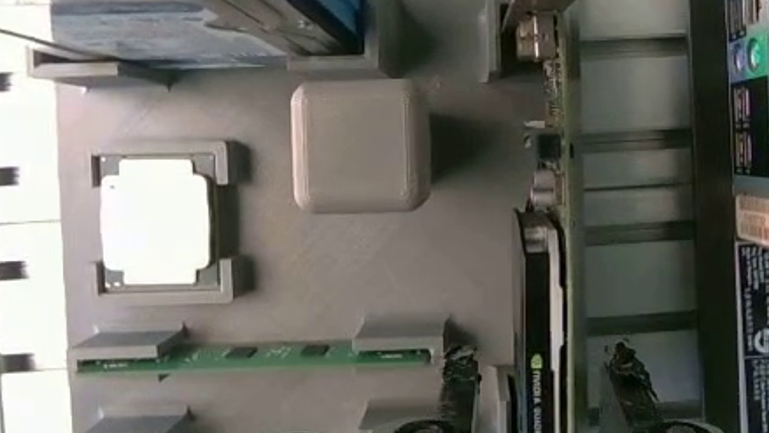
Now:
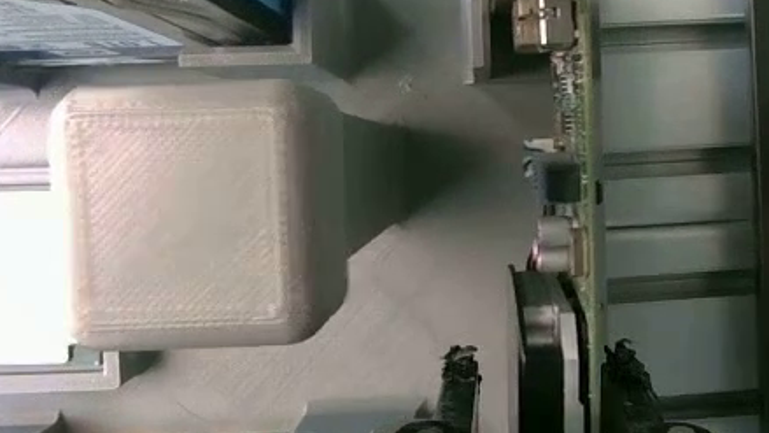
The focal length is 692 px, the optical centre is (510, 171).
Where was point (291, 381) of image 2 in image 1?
[353, 300]
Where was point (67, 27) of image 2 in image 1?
[222, 44]
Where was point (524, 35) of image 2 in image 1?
[524, 50]
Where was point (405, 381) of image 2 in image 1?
[436, 300]
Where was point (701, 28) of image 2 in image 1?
[653, 41]
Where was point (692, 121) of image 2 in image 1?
[646, 110]
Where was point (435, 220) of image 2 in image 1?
[459, 182]
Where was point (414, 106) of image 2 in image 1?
[443, 98]
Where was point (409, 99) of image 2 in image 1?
[439, 93]
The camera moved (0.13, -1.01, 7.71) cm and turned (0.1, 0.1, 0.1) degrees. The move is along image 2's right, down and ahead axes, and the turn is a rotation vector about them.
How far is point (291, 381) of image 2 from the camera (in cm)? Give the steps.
Match in image 1: (353, 300)
Lens distortion: small
With the camera's turn undone = (353, 300) rotated by (-0.1, -0.1, -0.1) degrees = (352, 302)
Disparity in y = 302 - 381 = -79 px
Pixels from centre = 302 - 171 = 131 px
Depth = (focal length * move down - pixels from centre * move ahead) / disparity = (692 * (-1.01) - 131 * 7.71) / (-79) = (-698.92 - 1010.01) / (-79) = -1708.93 / (-79) = 21.6 cm
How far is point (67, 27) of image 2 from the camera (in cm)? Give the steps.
Match in image 1: (222, 44)
Lens distortion: small
With the camera's turn undone = (222, 44) rotated by (-0.1, -0.1, -0.1) degrees = (220, 46)
Disparity in x = 220 - 67 = 153 px
Pixels from centre = 220 - 510 = -290 px
Depth = (focal length * move right - pixels from centre * move ahead) / disparity = (692 * 0.13 - (-290) * 7.71) / 153 = (89.96 - (-2235.9)) / 153 = 2325.86 / 153 = 15.2 cm
